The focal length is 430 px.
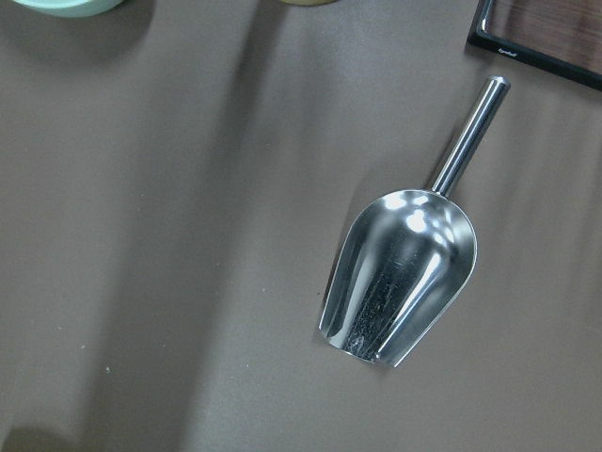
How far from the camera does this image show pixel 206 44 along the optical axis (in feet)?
1.17

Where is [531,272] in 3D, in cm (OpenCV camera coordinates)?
(19.5, 4.1, 36.9)

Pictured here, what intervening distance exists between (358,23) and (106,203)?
0.837 ft

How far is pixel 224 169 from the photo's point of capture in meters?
0.36

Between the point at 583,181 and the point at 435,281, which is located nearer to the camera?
the point at 435,281

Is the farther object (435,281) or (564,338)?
(564,338)

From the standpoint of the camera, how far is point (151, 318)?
13.97 inches

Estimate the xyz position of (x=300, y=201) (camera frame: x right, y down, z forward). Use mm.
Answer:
(-1, -19, 360)

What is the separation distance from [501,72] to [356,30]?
5.03 inches

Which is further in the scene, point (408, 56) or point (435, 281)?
point (408, 56)

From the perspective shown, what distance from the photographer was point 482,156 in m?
0.37

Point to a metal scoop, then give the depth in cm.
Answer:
[400,282], 34.0 cm

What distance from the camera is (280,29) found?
35.9cm

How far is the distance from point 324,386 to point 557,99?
1.027 feet

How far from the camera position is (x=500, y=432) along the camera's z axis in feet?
1.21

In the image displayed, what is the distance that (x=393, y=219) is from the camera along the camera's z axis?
32.9 cm

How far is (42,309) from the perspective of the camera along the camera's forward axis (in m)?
0.35

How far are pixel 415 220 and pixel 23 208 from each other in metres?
0.31
